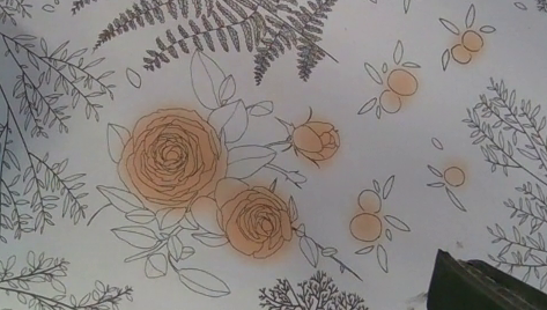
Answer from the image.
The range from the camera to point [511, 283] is 0.088 meters.
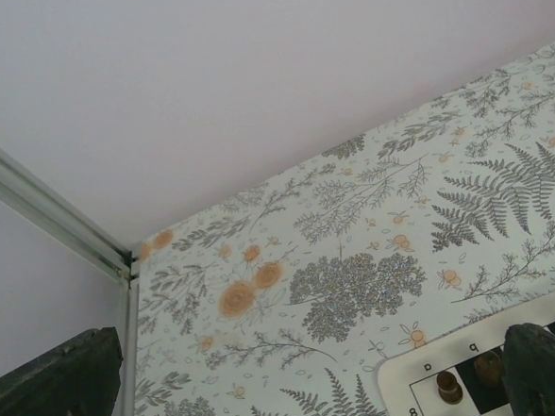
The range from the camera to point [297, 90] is 0.467 meters.
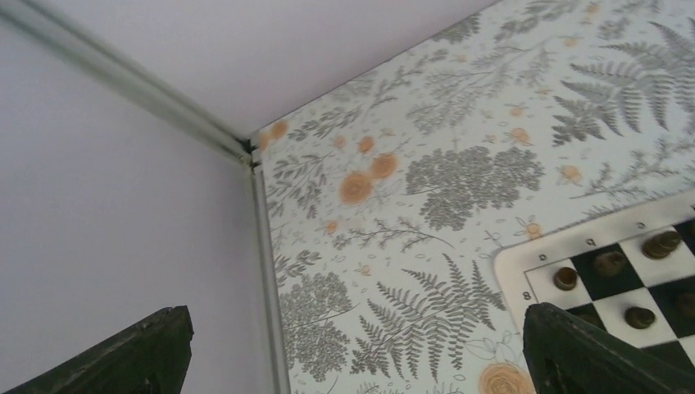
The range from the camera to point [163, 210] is 0.384 meters.
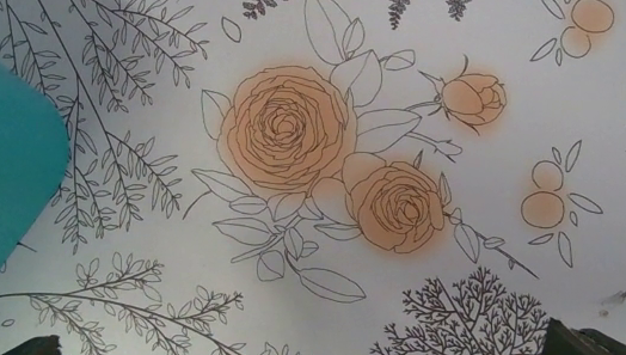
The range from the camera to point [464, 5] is 0.158 meters.
